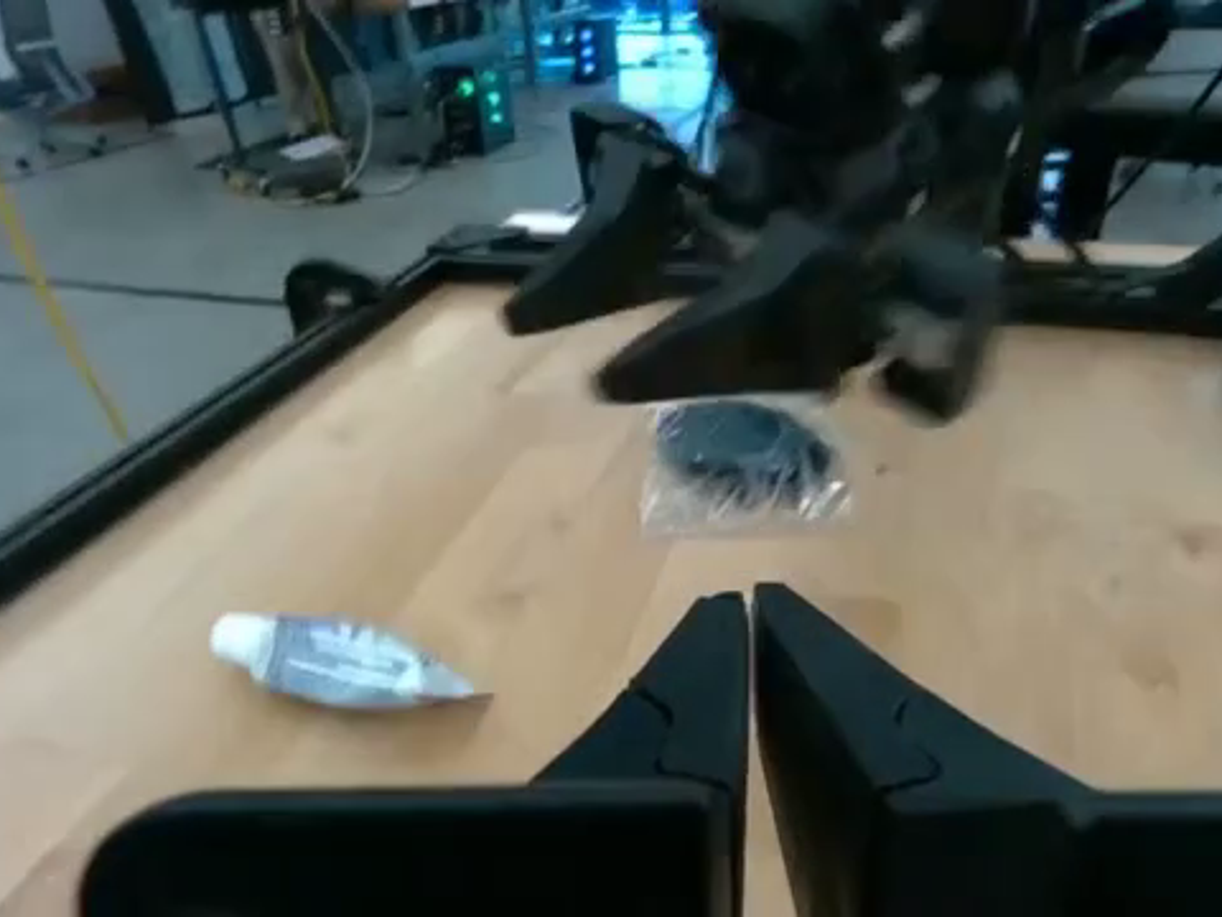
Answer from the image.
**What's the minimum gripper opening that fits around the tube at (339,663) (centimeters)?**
3.0 cm

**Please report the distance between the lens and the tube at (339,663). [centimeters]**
27.4 cm

